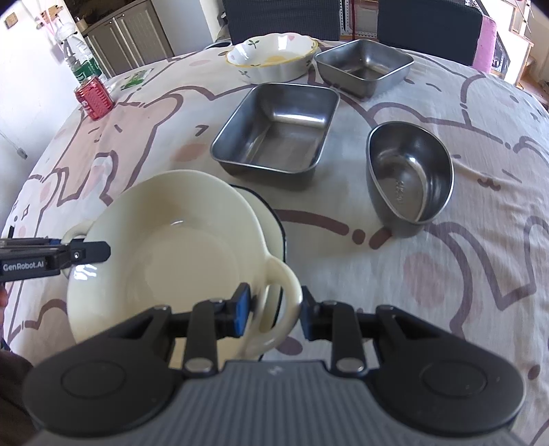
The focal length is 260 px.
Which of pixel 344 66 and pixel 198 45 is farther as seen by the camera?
pixel 198 45

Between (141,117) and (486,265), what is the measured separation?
0.537 meters

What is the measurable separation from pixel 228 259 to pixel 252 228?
0.038 m

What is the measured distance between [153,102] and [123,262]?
350 millimetres

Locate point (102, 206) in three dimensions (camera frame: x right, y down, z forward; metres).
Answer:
(-0.238, -0.037, 0.293)

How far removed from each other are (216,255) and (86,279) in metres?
0.117

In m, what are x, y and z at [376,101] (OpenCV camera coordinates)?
(0.143, -0.183, 0.302)

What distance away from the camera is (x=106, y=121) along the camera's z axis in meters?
0.406

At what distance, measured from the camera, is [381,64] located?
33.1cm

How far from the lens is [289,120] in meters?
0.300

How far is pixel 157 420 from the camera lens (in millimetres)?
36

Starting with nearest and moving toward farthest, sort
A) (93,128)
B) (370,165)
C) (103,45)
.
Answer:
(370,165) → (93,128) → (103,45)

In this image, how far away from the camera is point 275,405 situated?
0.145ft

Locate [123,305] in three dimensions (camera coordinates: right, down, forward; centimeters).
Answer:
(-12.9, 6.2, 18.4)

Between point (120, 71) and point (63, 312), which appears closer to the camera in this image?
point (63, 312)

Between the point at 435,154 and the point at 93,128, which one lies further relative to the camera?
the point at 93,128

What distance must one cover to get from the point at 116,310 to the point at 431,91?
1.631 ft

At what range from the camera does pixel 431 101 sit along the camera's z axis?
293 millimetres

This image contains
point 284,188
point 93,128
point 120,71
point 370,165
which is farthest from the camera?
point 120,71

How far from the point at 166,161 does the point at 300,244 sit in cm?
21.1

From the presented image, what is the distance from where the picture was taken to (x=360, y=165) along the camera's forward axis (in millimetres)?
256

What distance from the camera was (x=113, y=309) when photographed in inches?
6.97

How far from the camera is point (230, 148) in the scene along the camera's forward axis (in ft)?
0.844
